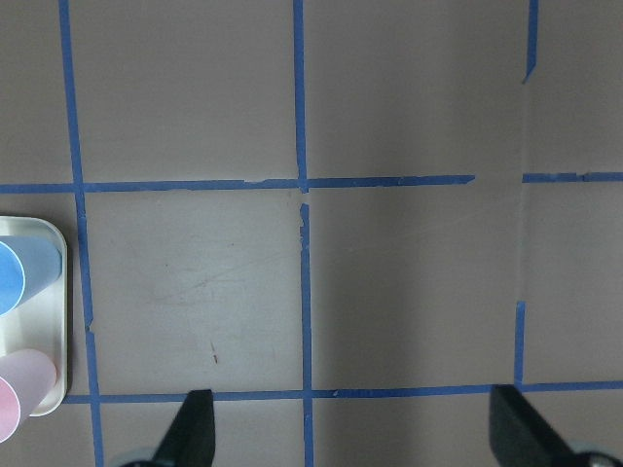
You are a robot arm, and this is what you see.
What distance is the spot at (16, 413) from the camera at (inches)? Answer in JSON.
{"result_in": 18.1}
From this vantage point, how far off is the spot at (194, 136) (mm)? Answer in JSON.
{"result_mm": 480}
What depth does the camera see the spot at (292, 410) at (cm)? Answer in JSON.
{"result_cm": 51.9}
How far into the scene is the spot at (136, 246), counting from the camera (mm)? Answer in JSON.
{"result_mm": 493}
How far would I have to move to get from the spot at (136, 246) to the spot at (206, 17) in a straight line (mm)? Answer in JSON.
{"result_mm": 253}
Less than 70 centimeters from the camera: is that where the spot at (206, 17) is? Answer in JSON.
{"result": true}
